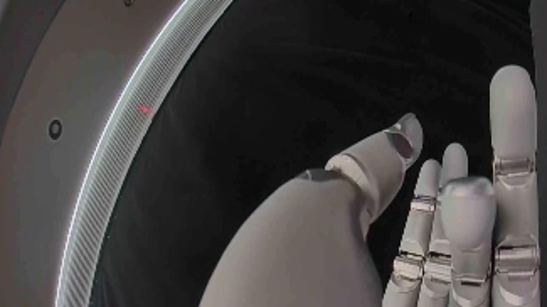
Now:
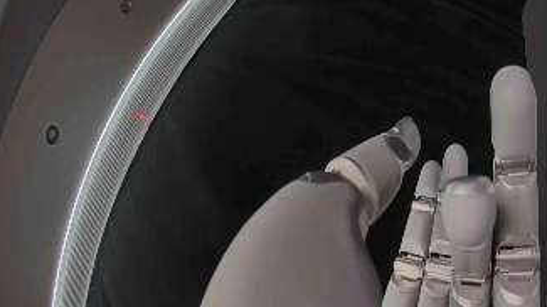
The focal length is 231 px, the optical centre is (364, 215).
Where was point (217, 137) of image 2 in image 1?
[221, 130]
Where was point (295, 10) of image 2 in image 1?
[298, 2]
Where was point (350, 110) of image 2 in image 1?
[354, 102]
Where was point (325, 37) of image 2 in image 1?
[329, 29]
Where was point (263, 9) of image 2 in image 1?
[266, 1]
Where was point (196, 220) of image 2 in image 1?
[199, 212]
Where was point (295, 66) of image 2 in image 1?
[298, 58]
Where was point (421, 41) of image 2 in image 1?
[426, 33]
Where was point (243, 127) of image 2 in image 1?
[246, 119]
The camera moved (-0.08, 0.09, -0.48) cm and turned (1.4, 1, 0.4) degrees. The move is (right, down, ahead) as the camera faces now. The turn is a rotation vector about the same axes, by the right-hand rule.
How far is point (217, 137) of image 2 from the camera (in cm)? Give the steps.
Same point in image 1: (221, 130)
Lens distortion: too large to triangulate
Depth ≈ 76.3 cm
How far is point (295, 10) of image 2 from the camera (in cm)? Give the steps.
Same point in image 1: (298, 2)
Lens distortion: too large to triangulate
Depth ≈ 90.8 cm
